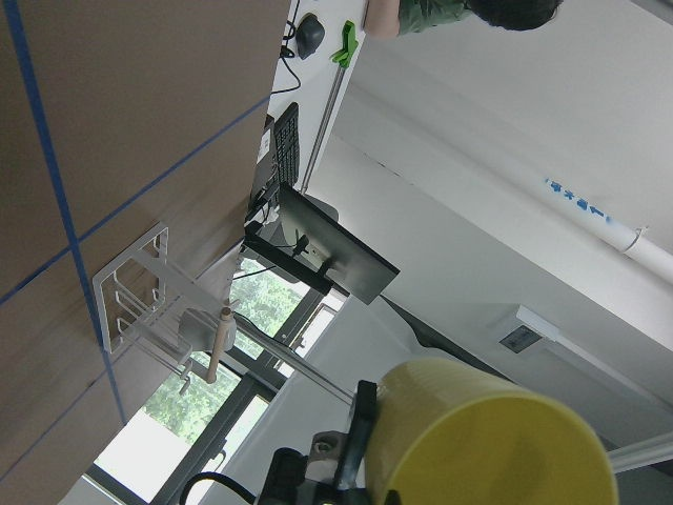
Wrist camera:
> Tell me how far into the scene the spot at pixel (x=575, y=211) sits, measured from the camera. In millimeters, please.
2421mm
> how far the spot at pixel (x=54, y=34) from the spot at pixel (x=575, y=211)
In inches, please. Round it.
98in
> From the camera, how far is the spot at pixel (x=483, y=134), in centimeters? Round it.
264cm
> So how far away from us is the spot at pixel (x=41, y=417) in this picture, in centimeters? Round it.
75cm
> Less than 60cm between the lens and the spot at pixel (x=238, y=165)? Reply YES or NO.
NO
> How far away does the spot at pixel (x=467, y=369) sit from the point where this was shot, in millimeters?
220mm
